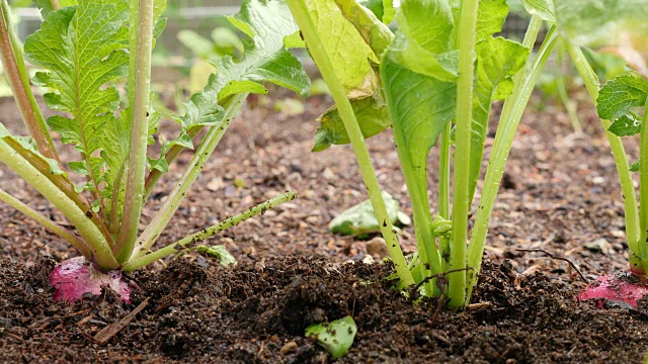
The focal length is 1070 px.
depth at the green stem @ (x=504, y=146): 386mm
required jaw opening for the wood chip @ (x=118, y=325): 3mm
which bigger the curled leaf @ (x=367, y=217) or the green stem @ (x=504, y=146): the green stem
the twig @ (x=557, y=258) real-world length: 30mm
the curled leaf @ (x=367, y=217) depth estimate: 565mm
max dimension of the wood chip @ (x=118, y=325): 23mm
